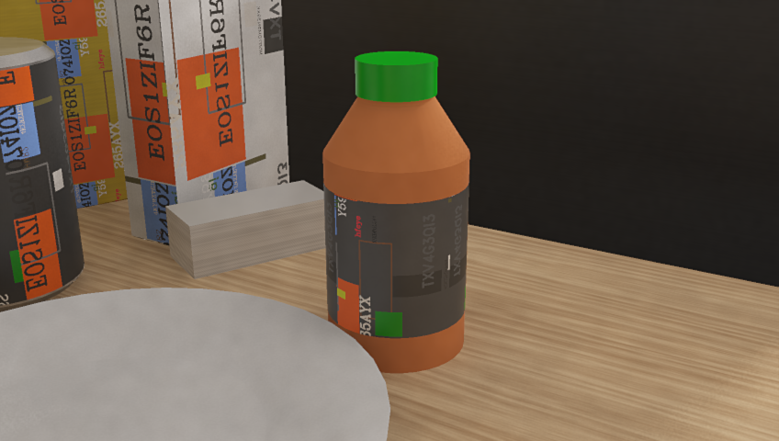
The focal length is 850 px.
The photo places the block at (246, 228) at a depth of 410 mm.
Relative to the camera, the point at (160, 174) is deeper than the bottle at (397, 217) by 129 mm.
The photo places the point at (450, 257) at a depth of 314 mm.
